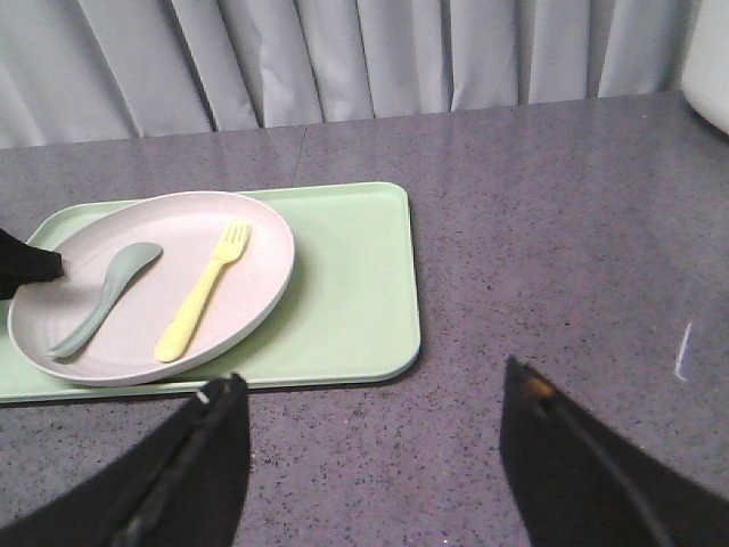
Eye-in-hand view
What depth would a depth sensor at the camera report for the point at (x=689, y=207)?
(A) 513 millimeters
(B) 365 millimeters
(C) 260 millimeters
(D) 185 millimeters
(A) 513 millimeters
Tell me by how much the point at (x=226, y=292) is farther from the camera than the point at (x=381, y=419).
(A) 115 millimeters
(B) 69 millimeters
(A) 115 millimeters
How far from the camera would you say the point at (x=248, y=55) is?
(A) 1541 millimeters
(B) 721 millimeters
(B) 721 millimeters
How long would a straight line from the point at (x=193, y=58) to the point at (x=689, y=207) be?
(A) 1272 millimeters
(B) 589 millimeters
(B) 589 millimeters
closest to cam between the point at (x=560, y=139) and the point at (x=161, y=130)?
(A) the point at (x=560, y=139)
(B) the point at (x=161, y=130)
(A) the point at (x=560, y=139)
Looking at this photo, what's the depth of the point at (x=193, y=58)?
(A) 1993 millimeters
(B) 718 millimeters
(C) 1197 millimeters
(B) 718 millimeters
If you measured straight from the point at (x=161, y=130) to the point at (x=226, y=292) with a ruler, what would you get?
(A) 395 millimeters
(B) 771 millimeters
(A) 395 millimeters
